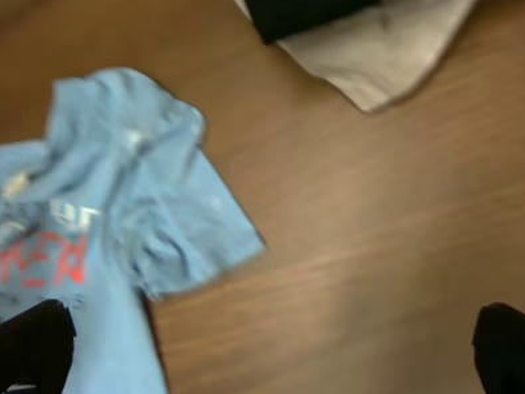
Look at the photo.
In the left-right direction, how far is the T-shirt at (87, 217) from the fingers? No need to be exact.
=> 19 cm to the left
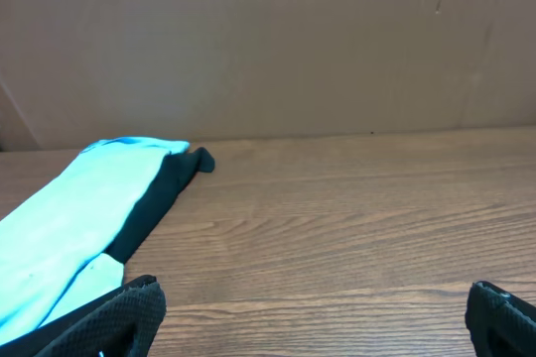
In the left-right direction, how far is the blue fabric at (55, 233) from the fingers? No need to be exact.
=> 29 cm to the left
